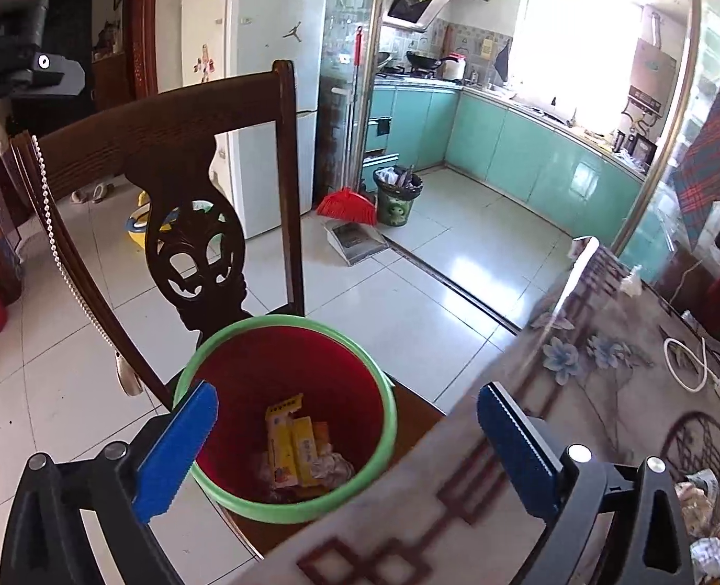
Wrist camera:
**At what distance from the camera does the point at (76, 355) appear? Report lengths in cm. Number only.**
94.5

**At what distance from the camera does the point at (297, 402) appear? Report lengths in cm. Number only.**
47.3

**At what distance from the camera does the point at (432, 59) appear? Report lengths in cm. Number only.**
198.4

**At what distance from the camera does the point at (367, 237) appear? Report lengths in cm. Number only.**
167.0

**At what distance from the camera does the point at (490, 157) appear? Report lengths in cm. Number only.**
234.5

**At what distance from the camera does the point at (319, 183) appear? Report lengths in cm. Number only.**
173.7

